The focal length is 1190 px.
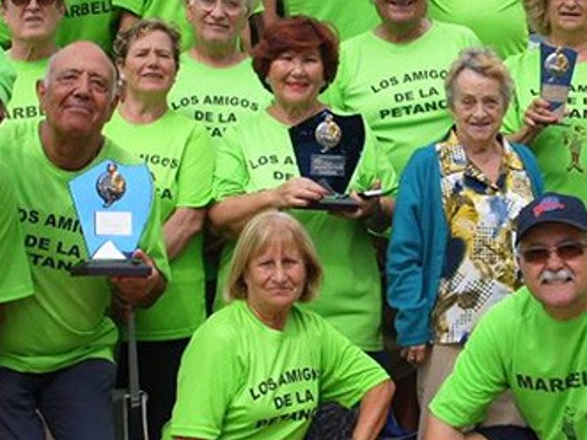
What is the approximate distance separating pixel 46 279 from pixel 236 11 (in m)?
1.24

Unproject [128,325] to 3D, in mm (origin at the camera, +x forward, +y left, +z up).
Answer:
(3989, 547, -351)

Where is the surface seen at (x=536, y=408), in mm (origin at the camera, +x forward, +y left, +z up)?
(3631, -748, -582)

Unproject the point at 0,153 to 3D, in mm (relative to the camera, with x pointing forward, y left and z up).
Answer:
(3827, 927, 211)

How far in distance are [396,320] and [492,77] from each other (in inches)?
34.8

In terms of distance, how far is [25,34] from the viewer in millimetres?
4337

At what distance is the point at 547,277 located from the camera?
3415 millimetres

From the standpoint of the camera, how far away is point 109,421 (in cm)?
384

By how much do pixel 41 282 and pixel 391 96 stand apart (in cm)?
142

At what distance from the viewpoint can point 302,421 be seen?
3771mm

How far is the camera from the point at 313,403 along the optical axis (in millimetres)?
3788

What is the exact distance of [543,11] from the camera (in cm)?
457

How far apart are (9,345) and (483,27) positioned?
2.44 meters

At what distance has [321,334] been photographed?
12.6 ft

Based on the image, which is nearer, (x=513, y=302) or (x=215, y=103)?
(x=513, y=302)

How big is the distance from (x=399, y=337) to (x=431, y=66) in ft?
3.41

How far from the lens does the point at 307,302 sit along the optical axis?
3.88 meters

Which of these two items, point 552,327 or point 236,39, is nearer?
point 552,327

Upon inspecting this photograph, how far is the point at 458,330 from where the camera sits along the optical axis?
3.96 m

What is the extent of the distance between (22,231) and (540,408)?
1703mm
